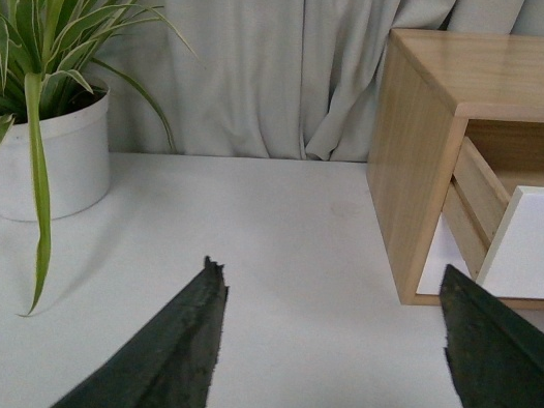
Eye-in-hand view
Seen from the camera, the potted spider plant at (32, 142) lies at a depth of 35.7 centimeters.
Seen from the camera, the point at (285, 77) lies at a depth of 54.6 centimeters.
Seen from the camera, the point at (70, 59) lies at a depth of 36.4 centimeters.
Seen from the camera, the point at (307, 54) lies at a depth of 52.0 centimeters.
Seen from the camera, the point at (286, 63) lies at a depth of 53.4 centimeters.
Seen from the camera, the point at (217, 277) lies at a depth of 9.2 centimeters.
